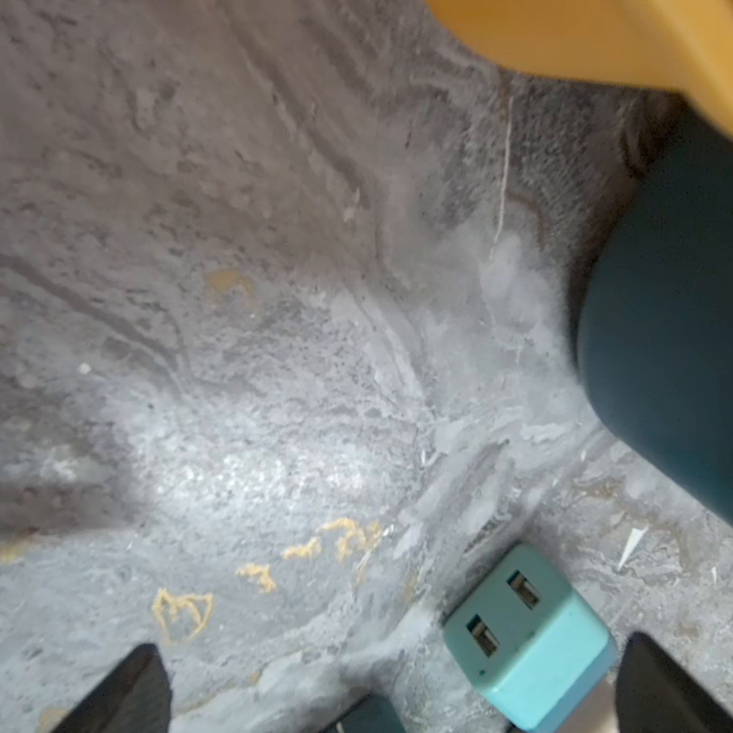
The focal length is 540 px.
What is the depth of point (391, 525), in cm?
14.7
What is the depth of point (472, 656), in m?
0.161
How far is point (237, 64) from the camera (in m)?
0.092
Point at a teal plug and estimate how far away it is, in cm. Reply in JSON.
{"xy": [532, 646], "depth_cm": 15.5}
